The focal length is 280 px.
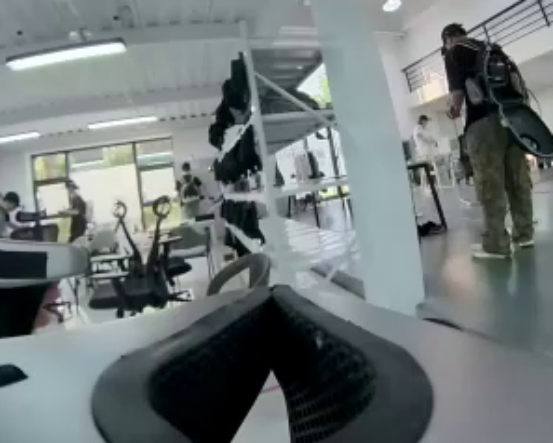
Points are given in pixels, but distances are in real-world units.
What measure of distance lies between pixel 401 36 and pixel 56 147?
9.670m

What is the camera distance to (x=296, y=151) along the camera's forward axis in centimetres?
705.6

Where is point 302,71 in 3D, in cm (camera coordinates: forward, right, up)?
(182.8, 19.8, 107.5)

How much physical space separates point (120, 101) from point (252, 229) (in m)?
3.804

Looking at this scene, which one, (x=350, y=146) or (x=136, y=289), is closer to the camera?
(x=350, y=146)

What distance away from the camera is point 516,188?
5.312 ft

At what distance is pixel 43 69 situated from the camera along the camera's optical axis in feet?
8.599

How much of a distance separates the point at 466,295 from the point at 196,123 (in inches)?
183.33

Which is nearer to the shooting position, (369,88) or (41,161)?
(369,88)

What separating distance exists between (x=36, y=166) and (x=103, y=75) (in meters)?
2.673

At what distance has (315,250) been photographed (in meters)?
1.800

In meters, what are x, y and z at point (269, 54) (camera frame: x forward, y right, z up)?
(1.459, -0.041, 0.977)

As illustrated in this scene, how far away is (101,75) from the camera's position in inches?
123.40

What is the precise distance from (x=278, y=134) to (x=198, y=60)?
2158mm

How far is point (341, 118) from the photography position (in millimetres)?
1387

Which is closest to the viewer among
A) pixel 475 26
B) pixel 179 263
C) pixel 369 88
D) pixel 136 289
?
pixel 369 88

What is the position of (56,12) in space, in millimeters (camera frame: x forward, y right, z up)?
(1661, -2033, 1767)

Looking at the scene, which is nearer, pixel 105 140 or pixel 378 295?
pixel 378 295

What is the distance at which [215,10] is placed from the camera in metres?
2.199

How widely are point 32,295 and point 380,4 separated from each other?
820.9 cm

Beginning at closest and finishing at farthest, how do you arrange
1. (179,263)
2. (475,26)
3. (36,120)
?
(179,263), (36,120), (475,26)

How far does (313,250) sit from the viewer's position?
1.804 m

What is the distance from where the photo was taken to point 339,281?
2256 millimetres
